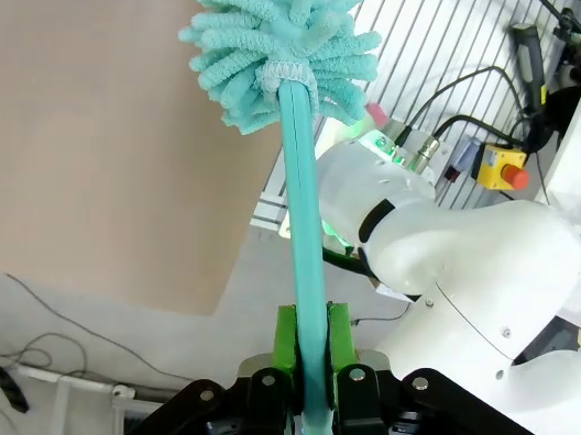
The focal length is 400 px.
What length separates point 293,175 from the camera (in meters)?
0.125

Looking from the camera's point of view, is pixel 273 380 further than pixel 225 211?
No

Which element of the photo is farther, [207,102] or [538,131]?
[538,131]

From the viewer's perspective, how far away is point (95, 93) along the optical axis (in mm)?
359

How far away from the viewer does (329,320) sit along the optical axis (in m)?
0.129

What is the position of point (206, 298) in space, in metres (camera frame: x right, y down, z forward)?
(-0.111, 0.106, 0.508)

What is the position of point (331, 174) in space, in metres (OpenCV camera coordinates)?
(0.059, -0.062, 0.563)

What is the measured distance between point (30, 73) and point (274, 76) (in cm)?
34.3

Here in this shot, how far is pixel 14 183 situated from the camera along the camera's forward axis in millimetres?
373

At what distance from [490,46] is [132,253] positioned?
2.125 ft

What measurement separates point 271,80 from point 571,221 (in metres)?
0.763

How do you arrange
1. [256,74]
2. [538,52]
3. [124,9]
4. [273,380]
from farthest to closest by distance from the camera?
[538,52]
[124,9]
[256,74]
[273,380]

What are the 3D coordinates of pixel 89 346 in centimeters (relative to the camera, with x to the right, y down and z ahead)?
(-91.9, 58.8, 159.9)

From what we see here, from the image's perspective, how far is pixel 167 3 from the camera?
0.338 m

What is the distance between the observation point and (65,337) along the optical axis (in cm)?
154.4

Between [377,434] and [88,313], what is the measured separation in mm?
1717

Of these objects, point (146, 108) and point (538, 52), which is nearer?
point (146, 108)

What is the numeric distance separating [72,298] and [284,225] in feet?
4.112

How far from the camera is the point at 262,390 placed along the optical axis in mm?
101

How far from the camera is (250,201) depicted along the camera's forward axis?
0.459 metres

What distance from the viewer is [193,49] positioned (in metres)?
0.367

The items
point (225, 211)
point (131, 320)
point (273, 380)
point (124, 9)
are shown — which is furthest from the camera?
point (131, 320)
